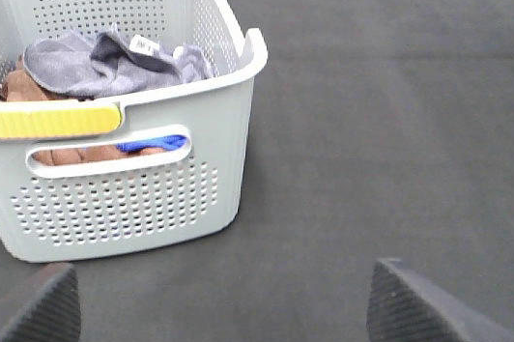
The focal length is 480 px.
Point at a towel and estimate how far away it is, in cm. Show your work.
Location: (73, 66)
Opposite edges: (27, 71), (201, 50)
Size in pixels = √((201 − 27)² + (71 − 50)²) = 175 px
Physical size ≈ 21.1 cm
Distance from the camera = focal length × physical size ÷ size in pixels = 480 × 21.1 ÷ 175 = 57.9 cm
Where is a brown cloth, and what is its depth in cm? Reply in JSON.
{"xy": [19, 87], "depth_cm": 53.7}
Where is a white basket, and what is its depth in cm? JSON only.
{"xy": [67, 213], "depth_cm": 39.9}
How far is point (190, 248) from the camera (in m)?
0.471
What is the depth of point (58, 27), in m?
0.645
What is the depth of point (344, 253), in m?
0.473
